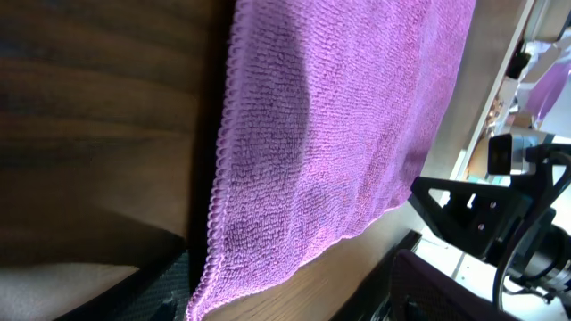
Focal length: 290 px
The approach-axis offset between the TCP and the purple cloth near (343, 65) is 6.1 cm.
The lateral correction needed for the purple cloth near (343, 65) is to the right.
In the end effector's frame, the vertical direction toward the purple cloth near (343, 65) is up.
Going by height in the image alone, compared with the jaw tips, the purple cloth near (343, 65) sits higher.
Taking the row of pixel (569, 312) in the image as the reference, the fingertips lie above it.
